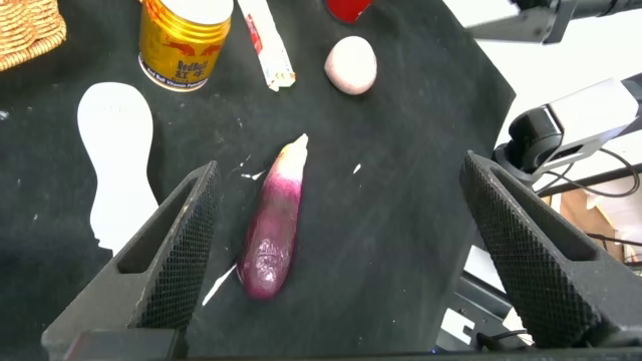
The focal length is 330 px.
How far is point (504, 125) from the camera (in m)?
0.619
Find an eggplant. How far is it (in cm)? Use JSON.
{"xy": [275, 234], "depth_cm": 25.9}
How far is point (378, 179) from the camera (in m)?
0.394
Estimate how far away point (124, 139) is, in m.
0.239
